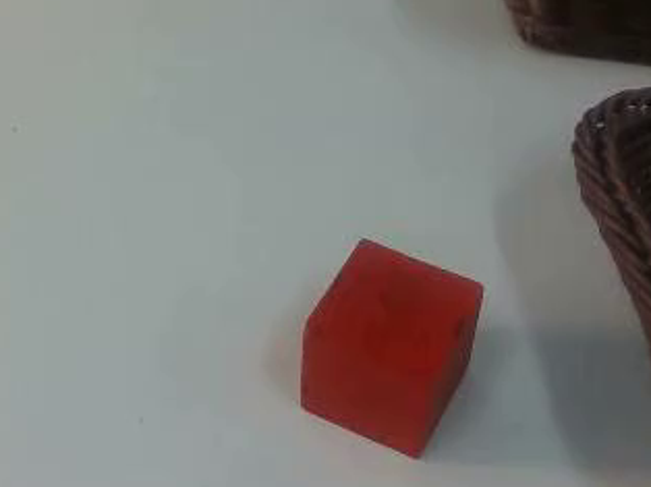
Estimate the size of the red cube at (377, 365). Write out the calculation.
Real size ~ 6.6 cm
Edges: (350, 429), (422, 261)
Size in the image = sqrt((422 - 350)**2 + (429 - 261)**2) = 183 px
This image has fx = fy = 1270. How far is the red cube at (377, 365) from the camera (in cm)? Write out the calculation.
Distance from the camera = focal length * real size / size in the image = 1270 * 6.6 / 183 = 45.8 cm
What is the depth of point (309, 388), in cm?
46.3
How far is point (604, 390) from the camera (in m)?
0.48
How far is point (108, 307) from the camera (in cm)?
50.9
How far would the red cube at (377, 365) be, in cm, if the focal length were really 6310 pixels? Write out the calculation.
Distance from the camera = focal length * real size / size in the image = 6310 * 6.6 / 183 = 227.6 cm
